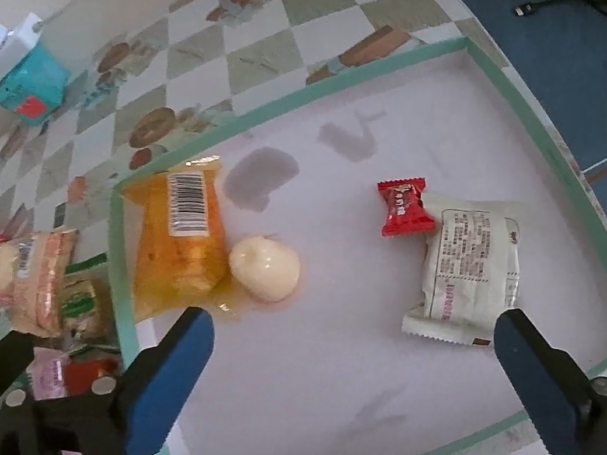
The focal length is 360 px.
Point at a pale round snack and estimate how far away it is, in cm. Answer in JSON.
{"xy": [264, 266], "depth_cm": 18.3}
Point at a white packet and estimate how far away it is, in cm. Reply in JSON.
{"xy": [472, 255], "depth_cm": 18.2}
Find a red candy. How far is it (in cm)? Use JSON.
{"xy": [407, 216], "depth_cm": 19.5}
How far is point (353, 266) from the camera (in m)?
0.211
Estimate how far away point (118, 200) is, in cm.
23.4
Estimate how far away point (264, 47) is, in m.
0.296
